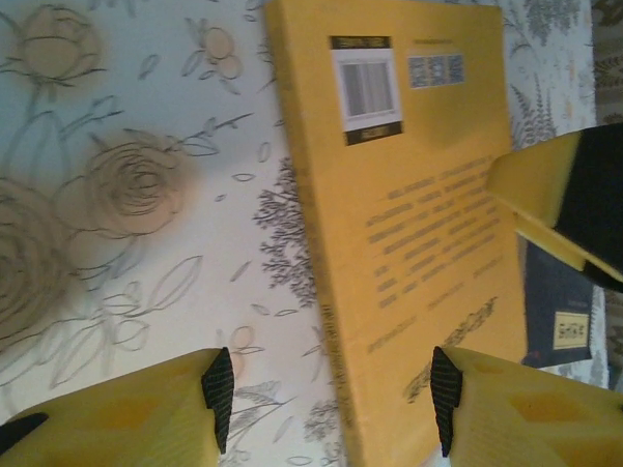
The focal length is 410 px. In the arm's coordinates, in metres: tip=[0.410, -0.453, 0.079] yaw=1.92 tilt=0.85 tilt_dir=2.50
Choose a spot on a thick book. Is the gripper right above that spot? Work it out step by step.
Thick book: at (391, 84)
Where the gripper would land: (217, 321)
Offset right in the picture ≈ 0.069 m
Offset up in the picture ≈ 0.088 m
Picture right, in the arm's axes = (cos(yaw), sin(yaw)) = (cos(1.92), sin(1.92)) = (-0.342, 0.940)
Picture up, in the arm's axes = (-sin(yaw), cos(yaw)) = (-0.940, -0.342)
Move = offset right · picture right + offset up · picture up = 0.069 · (-0.342, 0.940) + 0.088 · (-0.940, -0.342) = (-0.106, 0.035) m
New position = tip + move = (0.410, -0.453) + (-0.106, 0.035) = (0.304, -0.418) m
Length of the move = √((-0.106)² + 0.035²) = 0.112 m
Lined up (within 0.02 m)? 0.112 ≥ 0.02, so no
